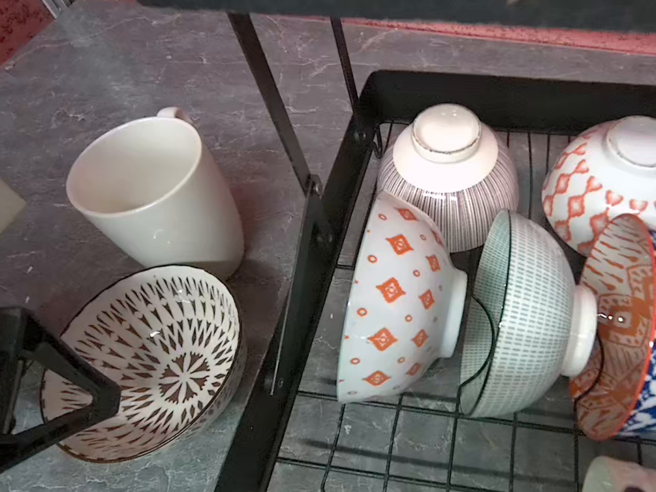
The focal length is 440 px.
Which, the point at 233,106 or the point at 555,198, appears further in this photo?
the point at 233,106

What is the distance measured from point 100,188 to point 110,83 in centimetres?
28.6

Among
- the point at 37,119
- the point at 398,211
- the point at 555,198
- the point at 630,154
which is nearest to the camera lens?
the point at 398,211

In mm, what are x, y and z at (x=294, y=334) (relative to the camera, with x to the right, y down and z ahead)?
(-17, 50, 273)

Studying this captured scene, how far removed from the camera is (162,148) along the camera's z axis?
1.153 feet

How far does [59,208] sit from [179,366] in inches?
8.84

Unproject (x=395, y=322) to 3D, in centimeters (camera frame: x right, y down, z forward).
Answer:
(3.3, 3.4, 20.7)

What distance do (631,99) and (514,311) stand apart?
0.778 ft

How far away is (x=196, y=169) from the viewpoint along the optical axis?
0.304m

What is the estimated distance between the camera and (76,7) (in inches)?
27.29

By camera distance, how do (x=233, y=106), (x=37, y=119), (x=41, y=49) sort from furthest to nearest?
(x=41, y=49) > (x=37, y=119) > (x=233, y=106)

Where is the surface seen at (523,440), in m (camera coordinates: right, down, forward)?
(0.122, 0.115, 0.253)

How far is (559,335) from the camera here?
18.9 cm

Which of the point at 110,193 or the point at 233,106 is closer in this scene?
the point at 110,193

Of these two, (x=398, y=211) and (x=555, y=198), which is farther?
(x=555, y=198)

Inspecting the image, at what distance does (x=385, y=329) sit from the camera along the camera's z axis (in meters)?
0.207

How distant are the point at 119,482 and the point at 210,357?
3.39 inches

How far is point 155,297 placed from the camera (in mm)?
333

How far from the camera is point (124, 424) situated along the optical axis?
0.306 metres

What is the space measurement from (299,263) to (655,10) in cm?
20.3

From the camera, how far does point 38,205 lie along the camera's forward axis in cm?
48.3

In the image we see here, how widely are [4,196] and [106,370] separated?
113mm

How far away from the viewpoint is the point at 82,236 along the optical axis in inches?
17.57
